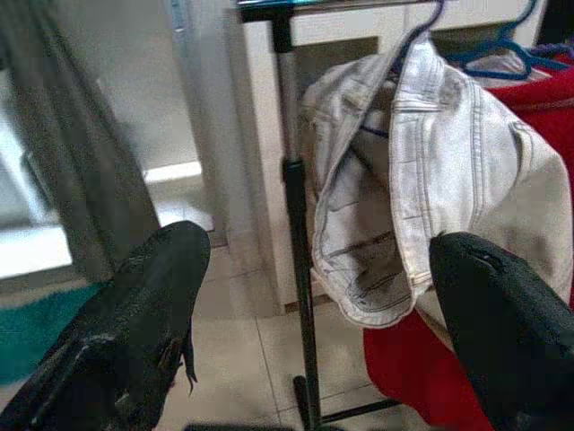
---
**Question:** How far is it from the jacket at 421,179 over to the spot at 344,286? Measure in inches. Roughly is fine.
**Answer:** The distance is about 5 inches.

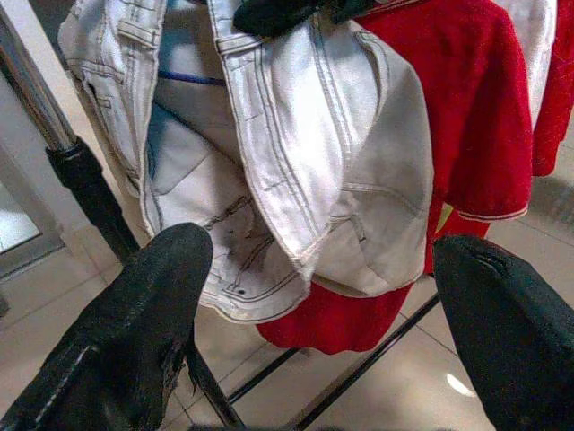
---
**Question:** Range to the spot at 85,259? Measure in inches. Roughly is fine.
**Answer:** I'd estimate 44 inches.

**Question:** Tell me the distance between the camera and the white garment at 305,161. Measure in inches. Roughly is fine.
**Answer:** Roughly 10 inches.

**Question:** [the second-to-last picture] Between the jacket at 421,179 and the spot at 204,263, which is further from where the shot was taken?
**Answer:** The jacket at 421,179 is farther.

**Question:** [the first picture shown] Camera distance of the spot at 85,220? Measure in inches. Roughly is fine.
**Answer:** I'd say 41 inches.

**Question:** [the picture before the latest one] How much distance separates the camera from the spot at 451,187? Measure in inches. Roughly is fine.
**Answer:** The camera is 12 inches from the spot at 451,187.

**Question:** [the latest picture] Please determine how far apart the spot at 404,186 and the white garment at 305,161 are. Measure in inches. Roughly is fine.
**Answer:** About 5 inches apart.

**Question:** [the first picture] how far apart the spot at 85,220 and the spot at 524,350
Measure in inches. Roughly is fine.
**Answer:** Straight line: 46 inches.

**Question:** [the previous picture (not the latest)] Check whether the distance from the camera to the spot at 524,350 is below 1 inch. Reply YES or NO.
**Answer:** NO

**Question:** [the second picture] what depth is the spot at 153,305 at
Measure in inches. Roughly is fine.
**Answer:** Depth: 3 inches.

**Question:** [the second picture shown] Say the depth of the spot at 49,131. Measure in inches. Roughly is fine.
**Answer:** Roughly 9 inches from the viewpoint.

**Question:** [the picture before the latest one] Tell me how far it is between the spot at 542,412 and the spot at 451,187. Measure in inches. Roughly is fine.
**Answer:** Close to 10 inches.

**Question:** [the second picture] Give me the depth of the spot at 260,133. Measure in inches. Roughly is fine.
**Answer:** About 9 inches from the camera.

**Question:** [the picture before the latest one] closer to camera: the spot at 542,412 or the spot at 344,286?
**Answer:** Pretty sure it's the spot at 542,412.

